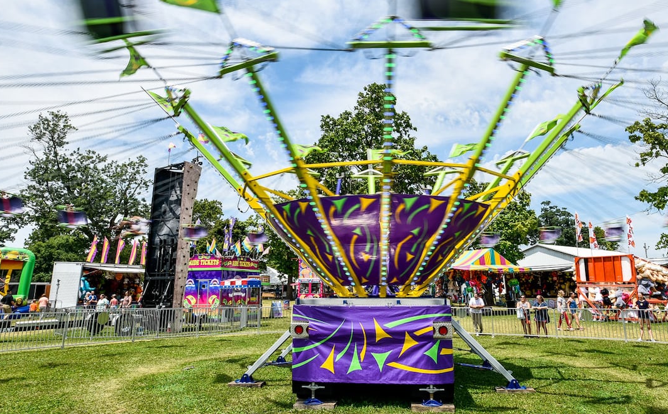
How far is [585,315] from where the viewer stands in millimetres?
16877

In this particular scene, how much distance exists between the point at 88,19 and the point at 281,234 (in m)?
5.04

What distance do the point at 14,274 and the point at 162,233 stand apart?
46.7ft

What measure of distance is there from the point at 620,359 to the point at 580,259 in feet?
55.3

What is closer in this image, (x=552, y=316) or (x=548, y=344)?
(x=548, y=344)

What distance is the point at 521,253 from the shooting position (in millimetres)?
34431

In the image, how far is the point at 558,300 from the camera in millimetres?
19703

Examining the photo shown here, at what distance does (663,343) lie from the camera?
13903 millimetres

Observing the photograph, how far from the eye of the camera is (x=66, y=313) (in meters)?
14.5

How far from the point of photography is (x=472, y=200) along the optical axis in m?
8.54

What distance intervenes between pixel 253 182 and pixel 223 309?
39.7 ft

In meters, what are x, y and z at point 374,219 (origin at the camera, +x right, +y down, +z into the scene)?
(0.64, 0.18, 7.79)

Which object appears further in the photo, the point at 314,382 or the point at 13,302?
the point at 13,302

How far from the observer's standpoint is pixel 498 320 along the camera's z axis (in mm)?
23048

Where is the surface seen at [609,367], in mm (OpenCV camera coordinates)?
(5570, 3234, 10176)

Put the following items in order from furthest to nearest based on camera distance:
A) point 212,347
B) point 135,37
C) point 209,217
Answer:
point 209,217 > point 212,347 > point 135,37

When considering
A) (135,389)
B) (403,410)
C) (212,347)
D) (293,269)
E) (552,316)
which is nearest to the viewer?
(403,410)

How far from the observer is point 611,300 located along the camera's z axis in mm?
24182

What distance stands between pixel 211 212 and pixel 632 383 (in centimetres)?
5212

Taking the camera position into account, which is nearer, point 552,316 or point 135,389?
point 135,389

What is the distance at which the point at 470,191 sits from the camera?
28.2 meters

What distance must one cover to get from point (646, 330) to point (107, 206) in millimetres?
42058

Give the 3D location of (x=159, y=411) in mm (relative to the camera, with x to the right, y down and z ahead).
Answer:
(-2403, 2809, 7210)
